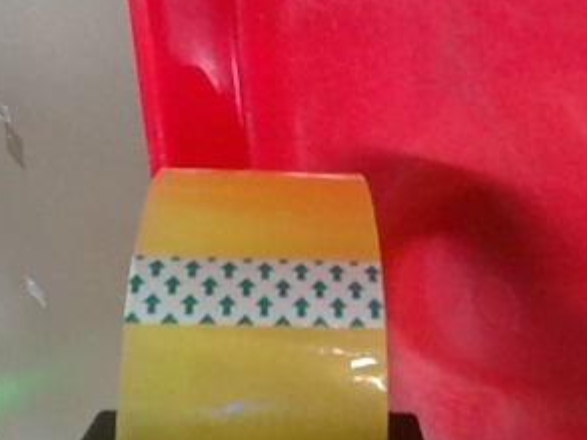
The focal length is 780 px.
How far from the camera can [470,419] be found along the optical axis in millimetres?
226

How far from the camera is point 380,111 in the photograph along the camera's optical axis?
0.717 ft

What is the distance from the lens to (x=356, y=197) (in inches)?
6.19

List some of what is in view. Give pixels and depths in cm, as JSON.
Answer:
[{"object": "tape", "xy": [252, 391], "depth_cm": 13.2}]

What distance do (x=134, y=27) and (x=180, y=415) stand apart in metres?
0.16

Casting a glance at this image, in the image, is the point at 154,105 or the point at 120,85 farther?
the point at 120,85

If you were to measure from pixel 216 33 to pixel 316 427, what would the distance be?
165 millimetres

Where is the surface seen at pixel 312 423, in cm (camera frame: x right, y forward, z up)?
(0.3, 13.1, -3.4)

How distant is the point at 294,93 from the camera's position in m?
0.25

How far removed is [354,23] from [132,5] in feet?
0.27

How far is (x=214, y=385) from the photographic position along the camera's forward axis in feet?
0.43

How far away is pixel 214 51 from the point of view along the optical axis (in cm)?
26.3

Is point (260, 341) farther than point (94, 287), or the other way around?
point (94, 287)

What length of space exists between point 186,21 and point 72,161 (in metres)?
0.20

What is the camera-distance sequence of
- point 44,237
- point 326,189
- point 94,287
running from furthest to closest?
1. point 44,237
2. point 94,287
3. point 326,189

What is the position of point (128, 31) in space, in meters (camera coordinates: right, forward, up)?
(-0.071, 0.333, 0.082)

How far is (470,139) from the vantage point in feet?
0.64

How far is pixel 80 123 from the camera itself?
40.3 centimetres
